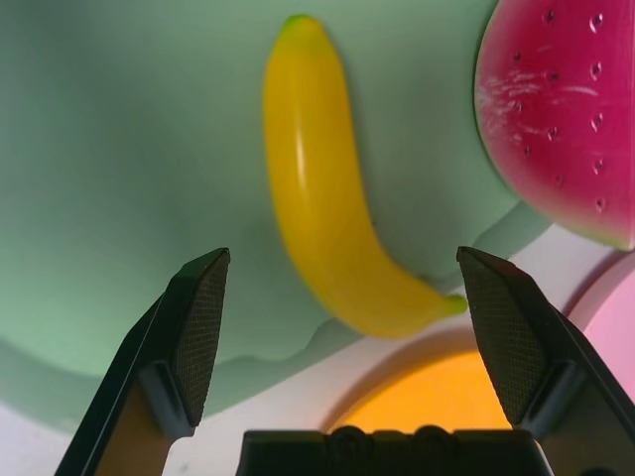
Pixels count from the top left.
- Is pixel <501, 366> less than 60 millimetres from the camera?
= no
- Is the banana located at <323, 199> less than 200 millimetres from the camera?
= yes
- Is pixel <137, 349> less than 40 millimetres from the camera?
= no
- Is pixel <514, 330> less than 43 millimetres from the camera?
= no
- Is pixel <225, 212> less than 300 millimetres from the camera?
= yes
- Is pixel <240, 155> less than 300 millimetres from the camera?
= yes
